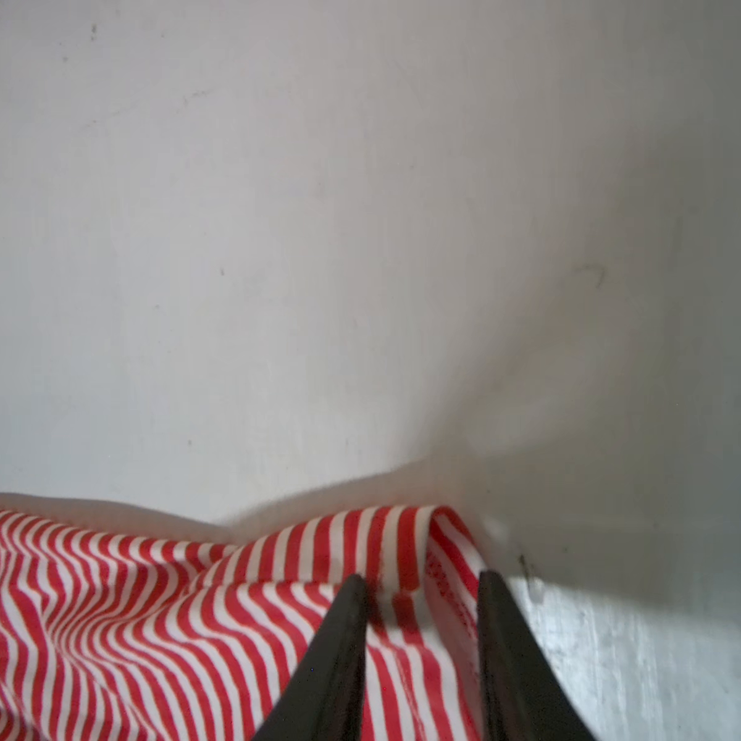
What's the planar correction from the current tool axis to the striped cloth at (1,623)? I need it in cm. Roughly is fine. left: 17 cm, down: 8 cm
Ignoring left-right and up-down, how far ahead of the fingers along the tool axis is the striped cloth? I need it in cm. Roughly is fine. 5 cm
